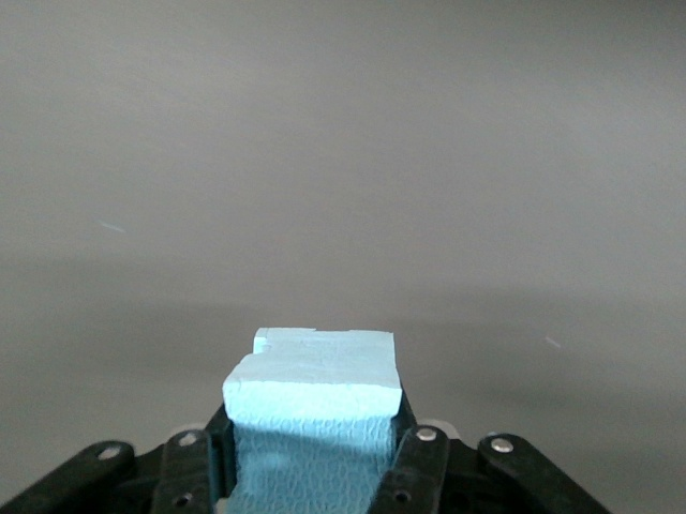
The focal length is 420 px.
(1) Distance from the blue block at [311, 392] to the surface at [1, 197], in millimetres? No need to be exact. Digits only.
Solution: 407
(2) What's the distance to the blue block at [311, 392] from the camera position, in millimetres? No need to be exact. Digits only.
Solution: 121
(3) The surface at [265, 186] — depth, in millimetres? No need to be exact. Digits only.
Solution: 366
